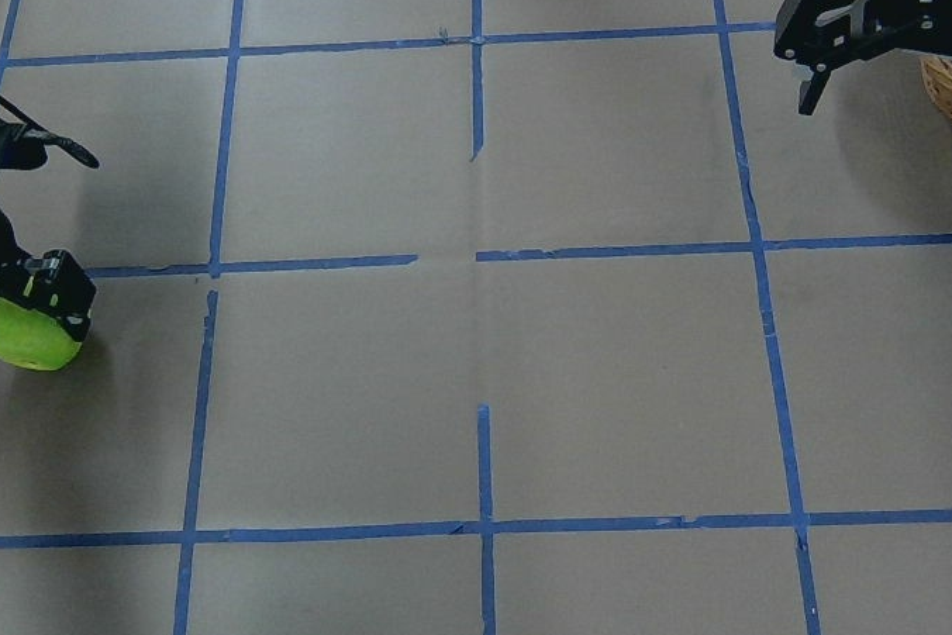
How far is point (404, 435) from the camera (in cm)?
82.2
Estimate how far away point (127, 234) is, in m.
0.911
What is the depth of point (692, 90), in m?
0.943
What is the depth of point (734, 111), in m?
0.935
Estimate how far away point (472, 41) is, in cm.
98.3
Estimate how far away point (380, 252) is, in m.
0.893
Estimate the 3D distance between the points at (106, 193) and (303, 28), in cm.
25.4
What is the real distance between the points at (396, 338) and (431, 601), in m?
0.222
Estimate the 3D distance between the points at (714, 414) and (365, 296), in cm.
31.5
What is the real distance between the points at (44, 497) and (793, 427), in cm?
61.9
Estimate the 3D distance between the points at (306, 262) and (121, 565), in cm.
29.7
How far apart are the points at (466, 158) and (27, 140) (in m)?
0.382
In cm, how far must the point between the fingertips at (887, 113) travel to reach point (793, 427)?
33.4
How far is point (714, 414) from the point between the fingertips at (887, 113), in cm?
33.4
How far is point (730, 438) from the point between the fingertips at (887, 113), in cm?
33.5
